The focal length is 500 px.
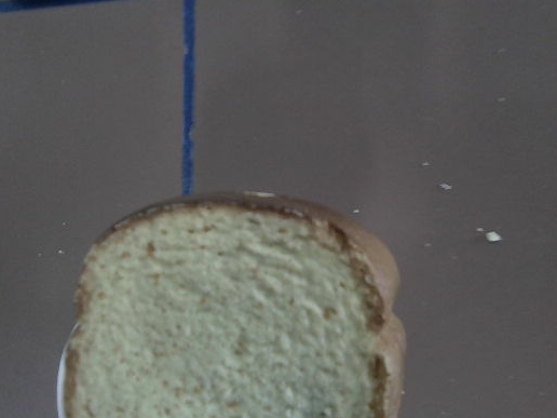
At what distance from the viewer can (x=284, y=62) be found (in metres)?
0.331

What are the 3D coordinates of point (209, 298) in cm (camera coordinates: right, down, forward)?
(-2.2, 2.9, 16.1)

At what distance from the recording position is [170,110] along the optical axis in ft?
1.218

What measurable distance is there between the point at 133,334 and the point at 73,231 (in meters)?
0.278

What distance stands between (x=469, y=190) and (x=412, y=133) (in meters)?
0.048

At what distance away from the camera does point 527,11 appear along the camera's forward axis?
27.0cm

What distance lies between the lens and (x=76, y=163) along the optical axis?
16.27 inches

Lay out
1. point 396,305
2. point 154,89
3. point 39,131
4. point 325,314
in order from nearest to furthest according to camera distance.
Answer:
point 325,314, point 396,305, point 154,89, point 39,131

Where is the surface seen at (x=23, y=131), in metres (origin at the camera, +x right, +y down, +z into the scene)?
(-0.219, -0.067, 0.435)

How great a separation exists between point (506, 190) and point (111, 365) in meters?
0.226

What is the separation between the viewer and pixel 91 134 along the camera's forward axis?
0.404 metres

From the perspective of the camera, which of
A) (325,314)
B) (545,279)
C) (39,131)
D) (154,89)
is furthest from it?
(39,131)

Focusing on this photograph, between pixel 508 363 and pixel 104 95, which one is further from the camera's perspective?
pixel 104 95

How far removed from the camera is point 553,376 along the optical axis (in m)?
0.280

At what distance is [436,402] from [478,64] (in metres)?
0.206

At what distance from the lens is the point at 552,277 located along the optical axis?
27.6cm

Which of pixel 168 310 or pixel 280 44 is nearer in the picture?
pixel 168 310

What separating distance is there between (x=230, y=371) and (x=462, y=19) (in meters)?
0.237

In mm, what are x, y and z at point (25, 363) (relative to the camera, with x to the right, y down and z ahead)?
(-227, 139, 458)

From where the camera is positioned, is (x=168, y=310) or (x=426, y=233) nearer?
(x=168, y=310)

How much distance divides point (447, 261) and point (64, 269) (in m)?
0.311

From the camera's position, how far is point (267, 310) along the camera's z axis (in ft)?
0.508

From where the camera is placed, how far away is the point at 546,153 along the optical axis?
272 mm
